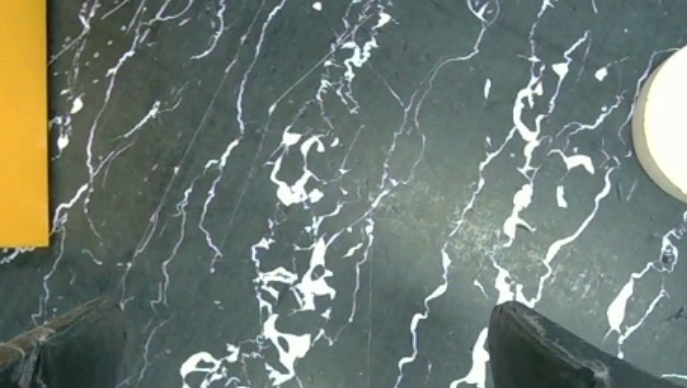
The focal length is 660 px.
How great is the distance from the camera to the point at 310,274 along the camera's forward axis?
353 mm

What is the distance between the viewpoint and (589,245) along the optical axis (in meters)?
0.341

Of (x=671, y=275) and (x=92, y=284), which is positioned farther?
(x=92, y=284)

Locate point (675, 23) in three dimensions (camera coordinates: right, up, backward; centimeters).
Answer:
(17.3, 8.8, -34.7)

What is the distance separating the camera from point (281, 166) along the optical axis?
0.359 m

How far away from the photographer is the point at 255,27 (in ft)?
1.204

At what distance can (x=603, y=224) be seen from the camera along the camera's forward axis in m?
0.342

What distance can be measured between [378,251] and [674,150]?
157 millimetres

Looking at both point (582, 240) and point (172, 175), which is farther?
point (172, 175)

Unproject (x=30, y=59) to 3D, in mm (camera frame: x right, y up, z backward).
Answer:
(-169, 72, -354)

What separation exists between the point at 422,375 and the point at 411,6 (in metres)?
0.198

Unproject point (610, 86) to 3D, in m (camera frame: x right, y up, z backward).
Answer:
(0.140, 0.056, -0.347)

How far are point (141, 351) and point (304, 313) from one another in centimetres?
9.4

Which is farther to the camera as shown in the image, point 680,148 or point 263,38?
point 263,38

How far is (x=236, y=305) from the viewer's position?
1.165 ft

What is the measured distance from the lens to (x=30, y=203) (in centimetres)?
34.5

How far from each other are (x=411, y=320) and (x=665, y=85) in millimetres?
175

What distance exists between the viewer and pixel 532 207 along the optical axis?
34.6cm

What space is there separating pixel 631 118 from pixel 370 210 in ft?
0.473

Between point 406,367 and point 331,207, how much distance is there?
95 millimetres

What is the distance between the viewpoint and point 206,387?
353mm
